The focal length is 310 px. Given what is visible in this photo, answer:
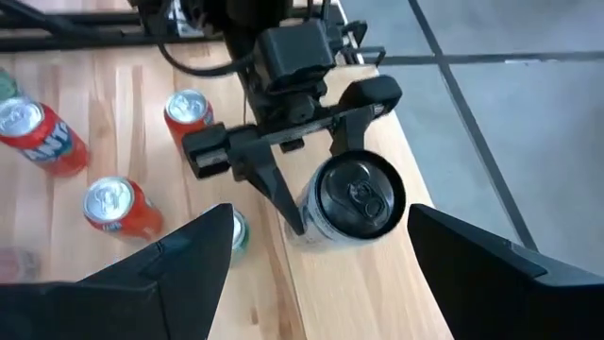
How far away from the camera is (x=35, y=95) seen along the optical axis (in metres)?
0.510

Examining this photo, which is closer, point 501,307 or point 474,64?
point 501,307

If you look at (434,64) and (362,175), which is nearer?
(362,175)

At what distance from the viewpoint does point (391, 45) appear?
6.321 ft

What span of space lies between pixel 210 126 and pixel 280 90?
58 millimetres

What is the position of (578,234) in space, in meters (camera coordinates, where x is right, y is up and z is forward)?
(1.436, -0.348, 1.566)

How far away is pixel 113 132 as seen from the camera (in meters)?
0.506

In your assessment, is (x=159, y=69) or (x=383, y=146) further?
(x=159, y=69)

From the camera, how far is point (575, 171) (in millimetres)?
1737

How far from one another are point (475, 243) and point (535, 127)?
7.365 feet

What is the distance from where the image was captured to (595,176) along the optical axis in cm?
174.2

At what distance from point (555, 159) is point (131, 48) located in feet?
7.060

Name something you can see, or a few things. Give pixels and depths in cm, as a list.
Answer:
- shelf (344, 274): 47.7 cm

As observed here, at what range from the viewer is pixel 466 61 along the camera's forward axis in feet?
6.480

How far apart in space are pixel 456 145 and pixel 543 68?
1038 mm

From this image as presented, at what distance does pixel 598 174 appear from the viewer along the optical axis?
1.751 m

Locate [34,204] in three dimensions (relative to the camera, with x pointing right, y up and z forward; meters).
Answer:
(-0.387, -0.054, 0.442)

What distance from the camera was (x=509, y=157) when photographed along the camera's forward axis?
1.707 m
